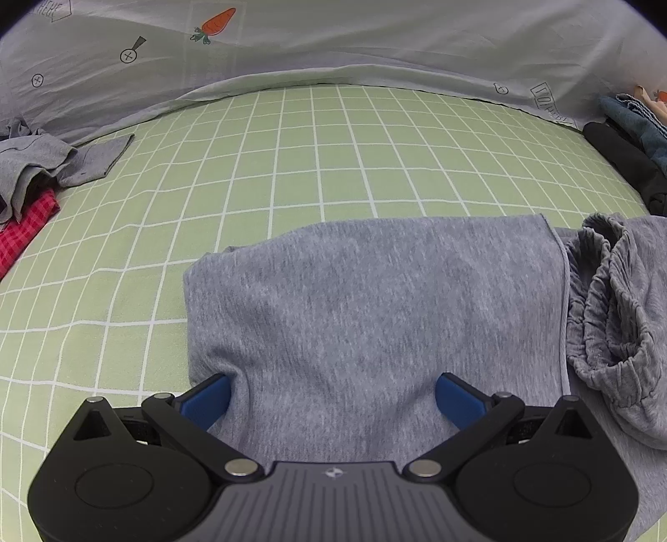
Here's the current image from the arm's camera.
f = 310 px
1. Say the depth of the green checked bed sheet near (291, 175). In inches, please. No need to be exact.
About 10 in.
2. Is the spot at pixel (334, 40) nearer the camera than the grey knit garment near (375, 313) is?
No.
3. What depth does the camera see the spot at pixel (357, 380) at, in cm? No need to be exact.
About 14 cm.
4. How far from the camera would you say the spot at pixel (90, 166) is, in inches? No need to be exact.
About 11 in.
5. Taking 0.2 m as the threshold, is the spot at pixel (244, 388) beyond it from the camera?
No.
